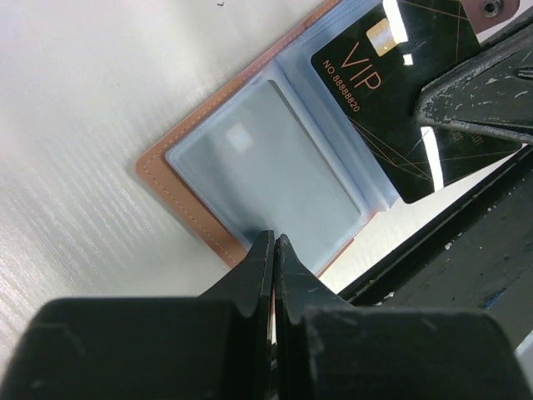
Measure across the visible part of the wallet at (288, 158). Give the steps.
True span ≈ 13.5 cm
Opposite edges: (186, 222), (477, 40)
Span in pixels = √((477 - 186)² + (222 - 40)²) = 343 px
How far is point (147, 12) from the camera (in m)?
0.129
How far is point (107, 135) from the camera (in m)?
0.128
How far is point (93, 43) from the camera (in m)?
0.122
